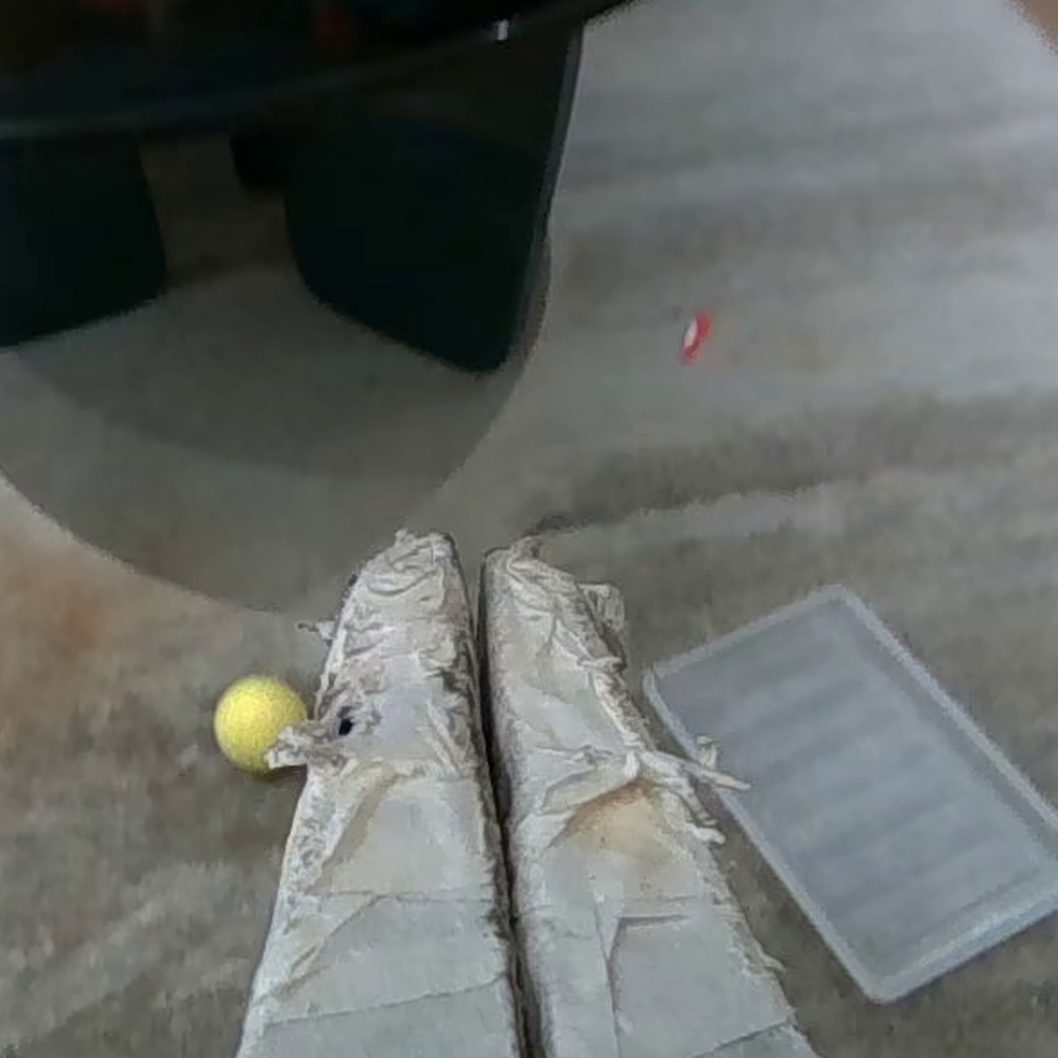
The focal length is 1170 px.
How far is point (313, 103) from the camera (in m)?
0.57
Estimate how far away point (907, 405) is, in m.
1.00
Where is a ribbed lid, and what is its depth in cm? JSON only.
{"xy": [872, 789], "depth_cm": 80.1}
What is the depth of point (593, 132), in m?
1.27
